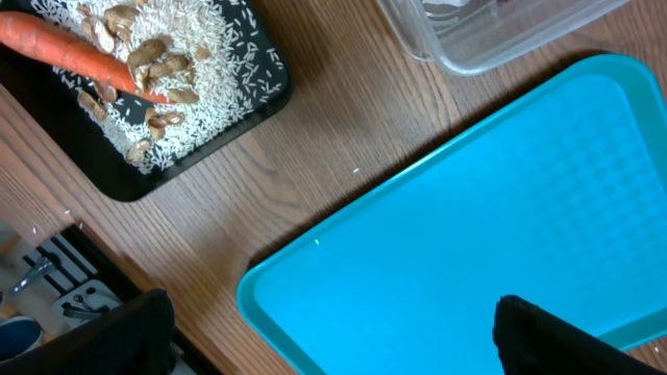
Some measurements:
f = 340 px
real distance pixel (x=446, y=210) to pixel (x=246, y=60) (centimetres) = 21.9
d(pixel (x=204, y=281), pixel (x=271, y=54)) (centimetres) = 23.7
range pixel (x=275, y=132) to pixel (x=304, y=241) (centimetres) = 10.7
lens-to-pixel (x=304, y=241) distance (centimetres) = 32.8
pixel (x=271, y=54) distance from viewpoint (centimetres) = 26.7
farther of pixel (x=204, y=281) and pixel (x=95, y=147) = pixel (x=204, y=281)
pixel (x=246, y=60) distance from lens (centimetres) = 26.8
pixel (x=275, y=132) range from camera (centimetres) = 29.5
